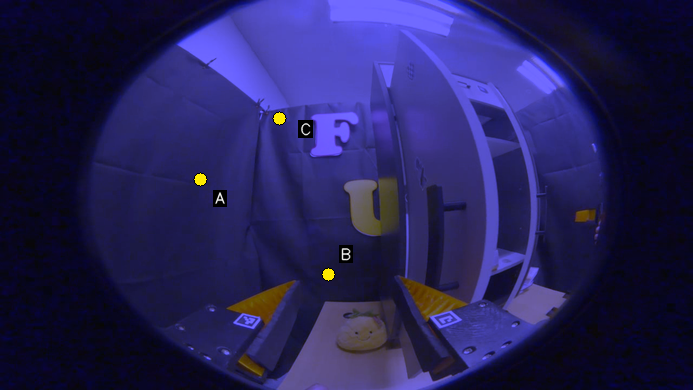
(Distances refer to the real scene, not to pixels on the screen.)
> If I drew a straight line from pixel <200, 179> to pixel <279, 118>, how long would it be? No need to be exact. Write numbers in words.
Six hundred ninety-five millimetres
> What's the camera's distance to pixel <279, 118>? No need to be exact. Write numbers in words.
Nine hundred seventy-nine millimetres
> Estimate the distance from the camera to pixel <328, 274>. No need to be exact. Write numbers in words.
Eight hundred twenty millimetres
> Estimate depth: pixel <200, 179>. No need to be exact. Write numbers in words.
Five hundred twenty-six millimetres
